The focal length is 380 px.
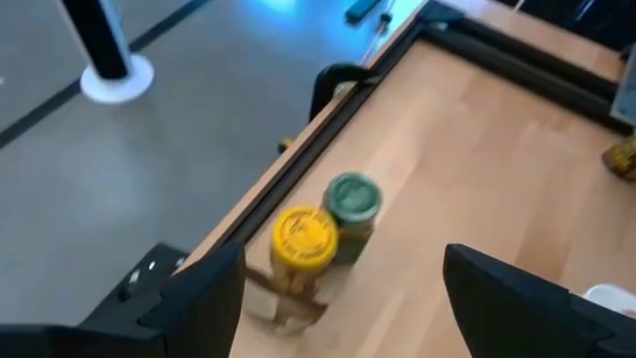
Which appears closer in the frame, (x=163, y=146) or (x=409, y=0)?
(x=163, y=146)

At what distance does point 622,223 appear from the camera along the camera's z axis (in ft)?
1.46

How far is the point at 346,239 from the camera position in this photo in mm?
314

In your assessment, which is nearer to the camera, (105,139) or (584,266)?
(584,266)

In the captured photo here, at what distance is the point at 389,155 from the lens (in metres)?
0.46

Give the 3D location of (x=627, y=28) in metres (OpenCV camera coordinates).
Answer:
(0.551, -0.268, 0.705)

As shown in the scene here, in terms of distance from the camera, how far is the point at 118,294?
662 millimetres

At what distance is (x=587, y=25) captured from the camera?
2.544ft

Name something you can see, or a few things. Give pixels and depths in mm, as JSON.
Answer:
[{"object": "yellow jar", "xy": [306, 238], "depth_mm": 273}]

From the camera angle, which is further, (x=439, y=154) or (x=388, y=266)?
(x=439, y=154)

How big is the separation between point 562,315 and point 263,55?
6.048 feet

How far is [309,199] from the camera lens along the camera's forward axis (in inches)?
16.40

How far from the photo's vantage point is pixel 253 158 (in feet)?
4.80

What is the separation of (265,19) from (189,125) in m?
0.77

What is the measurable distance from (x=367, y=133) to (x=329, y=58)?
143.3 centimetres

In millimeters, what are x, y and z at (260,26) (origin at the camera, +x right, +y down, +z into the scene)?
(-290, -757, 1892)

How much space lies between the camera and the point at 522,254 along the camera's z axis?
0.41 m

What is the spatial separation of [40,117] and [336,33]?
1.37m
